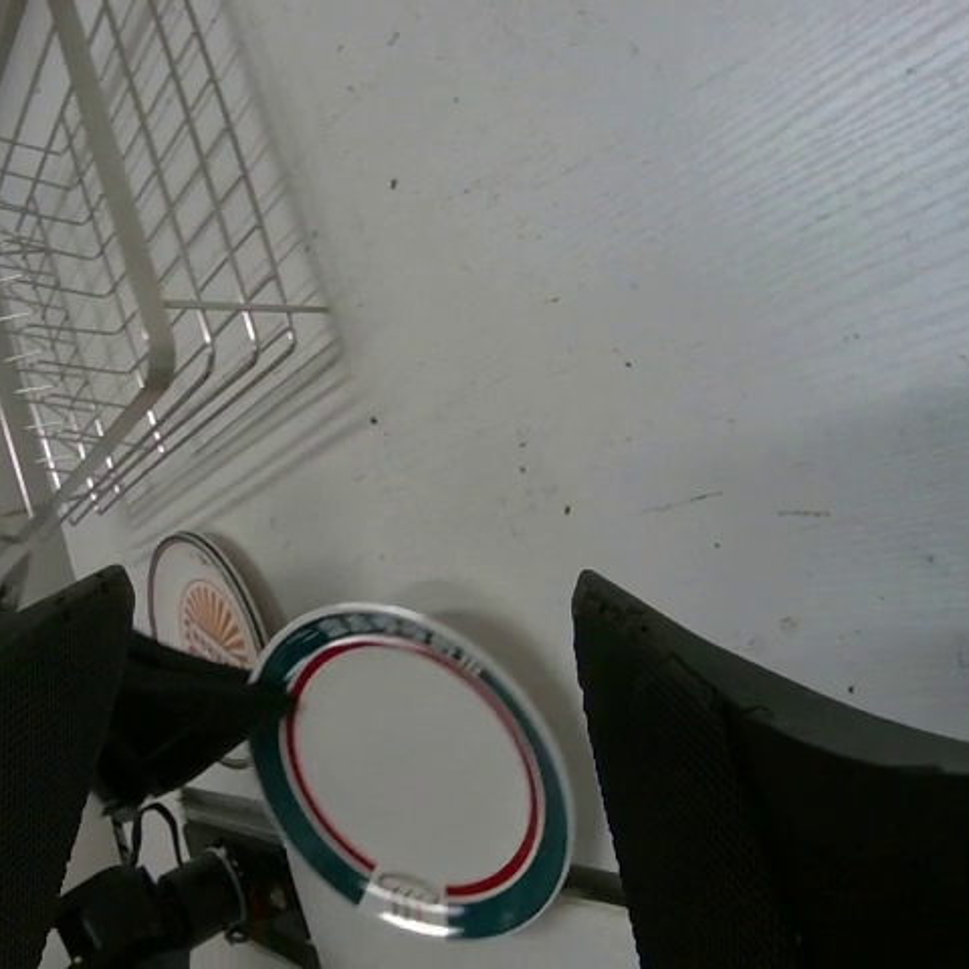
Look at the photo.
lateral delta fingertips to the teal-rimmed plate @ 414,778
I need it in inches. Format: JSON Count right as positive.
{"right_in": 0.9}
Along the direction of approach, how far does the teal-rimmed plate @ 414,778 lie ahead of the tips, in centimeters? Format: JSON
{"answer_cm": 6.6}
